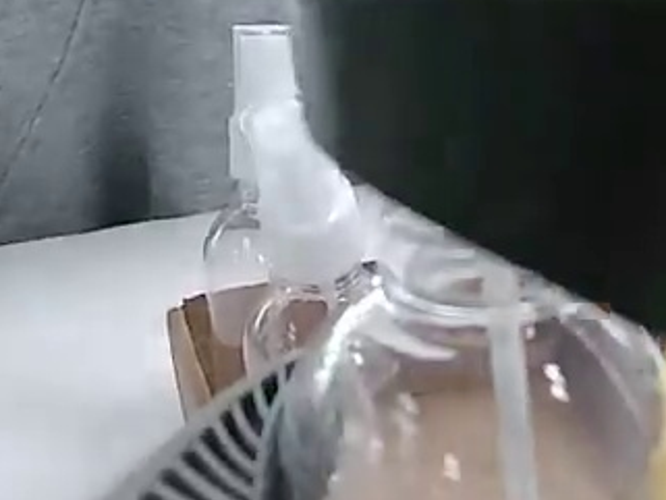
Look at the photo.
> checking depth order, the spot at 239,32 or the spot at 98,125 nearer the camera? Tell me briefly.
The spot at 239,32 is closest.
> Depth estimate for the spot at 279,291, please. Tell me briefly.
24.1 cm.
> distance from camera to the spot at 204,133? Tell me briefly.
Roughly 51.2 cm.
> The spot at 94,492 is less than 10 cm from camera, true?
No.
